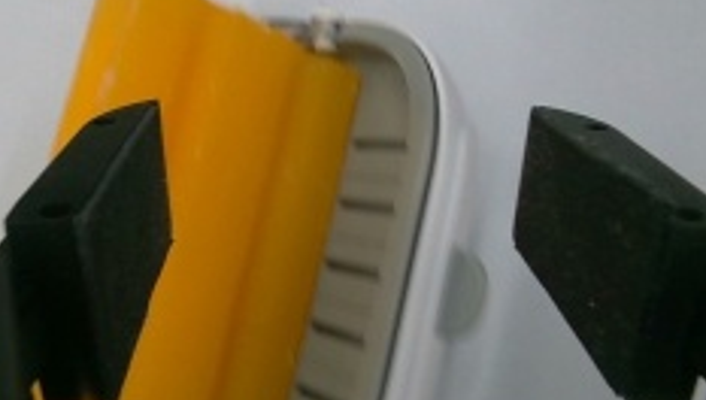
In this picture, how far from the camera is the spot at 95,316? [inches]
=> 3.0
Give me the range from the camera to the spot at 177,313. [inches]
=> 6.5
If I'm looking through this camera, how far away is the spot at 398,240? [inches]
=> 7.2
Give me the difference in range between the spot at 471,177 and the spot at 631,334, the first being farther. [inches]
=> 5.1
